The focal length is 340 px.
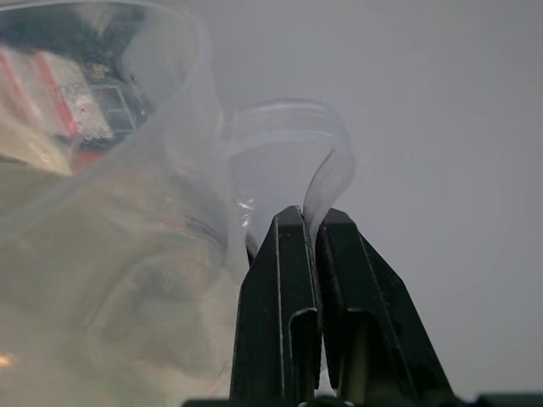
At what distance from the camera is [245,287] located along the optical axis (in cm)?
6.7

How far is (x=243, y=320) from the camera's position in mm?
61

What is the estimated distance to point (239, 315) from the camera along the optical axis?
63mm

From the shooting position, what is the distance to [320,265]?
0.074 m

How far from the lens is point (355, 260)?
0.229 feet

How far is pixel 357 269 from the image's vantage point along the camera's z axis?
2.67 inches

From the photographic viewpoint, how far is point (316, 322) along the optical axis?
0.063 metres

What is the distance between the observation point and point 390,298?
2.53 inches

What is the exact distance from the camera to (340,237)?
0.075m
